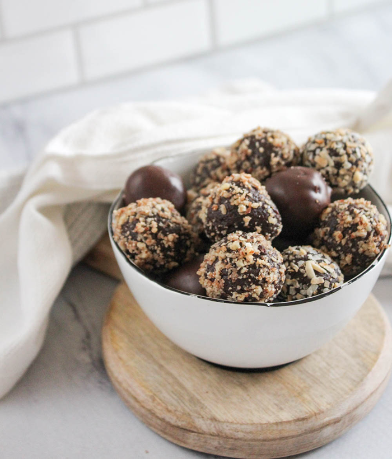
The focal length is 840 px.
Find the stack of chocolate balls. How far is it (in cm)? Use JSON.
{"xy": [255, 219], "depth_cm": 36.3}
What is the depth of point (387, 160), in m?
0.47
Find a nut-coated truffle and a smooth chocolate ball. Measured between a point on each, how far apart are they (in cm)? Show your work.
Nut-coated truffle: at (243, 269), depth ≈ 34.4 cm
Smooth chocolate ball: at (298, 199), depth ≈ 37.8 cm
Difference across the image ≈ 4.0 cm
Depth difference = 37.8 - 34.4 = 3.4 cm
Distance = √(difference across the image² + depth difference²) = √(4.0² + 3.4²) = 5.2 cm
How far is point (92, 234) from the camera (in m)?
0.47
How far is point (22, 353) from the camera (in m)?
0.40
